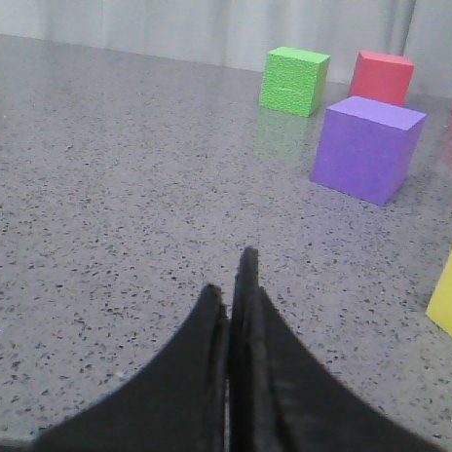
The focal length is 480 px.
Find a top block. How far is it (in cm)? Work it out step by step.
Location: (381, 78)
Edges: (354, 72), (409, 82)
Size in the image = sqrt((409 - 354)^2 + (82 - 72)^2) = 56 px
Real size: about 6.6 cm
Distance = focal length * real size / size in the image = 480 * 6.6 / 56 = 56.6 cm
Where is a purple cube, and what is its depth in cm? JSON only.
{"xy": [368, 140], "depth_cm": 34.1}
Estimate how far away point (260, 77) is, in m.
0.69
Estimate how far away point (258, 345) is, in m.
0.09
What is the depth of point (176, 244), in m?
0.27
